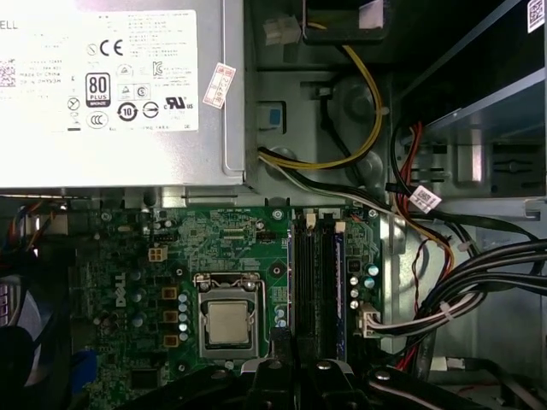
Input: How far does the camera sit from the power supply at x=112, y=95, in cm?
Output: 11.8 cm
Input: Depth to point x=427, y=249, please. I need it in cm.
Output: 27.2 cm
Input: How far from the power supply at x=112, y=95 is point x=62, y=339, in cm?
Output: 16.9 cm
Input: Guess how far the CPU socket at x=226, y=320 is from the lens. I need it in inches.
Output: 10.0 in
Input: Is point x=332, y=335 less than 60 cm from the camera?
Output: yes
